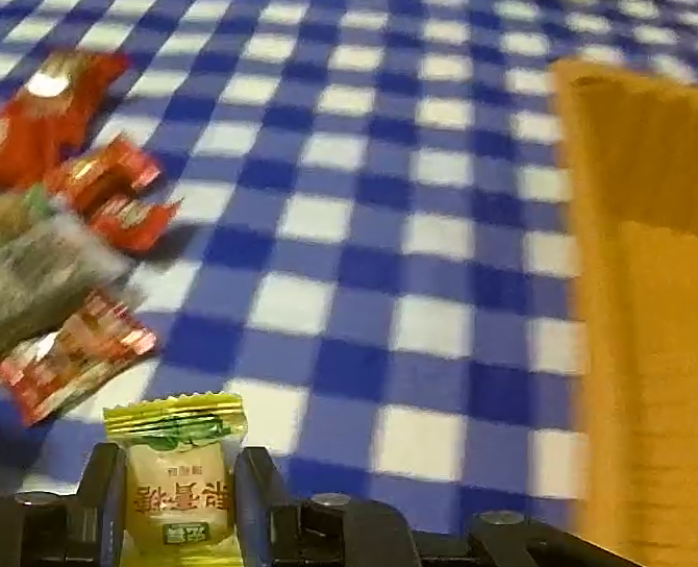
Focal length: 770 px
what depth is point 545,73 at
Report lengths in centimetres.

~47.3 cm

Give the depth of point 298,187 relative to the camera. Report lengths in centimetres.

~36.0 cm

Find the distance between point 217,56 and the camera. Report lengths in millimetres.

~458 mm

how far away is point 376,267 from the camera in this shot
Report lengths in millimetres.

~321 mm

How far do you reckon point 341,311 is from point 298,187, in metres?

~0.083 m

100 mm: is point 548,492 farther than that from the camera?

yes

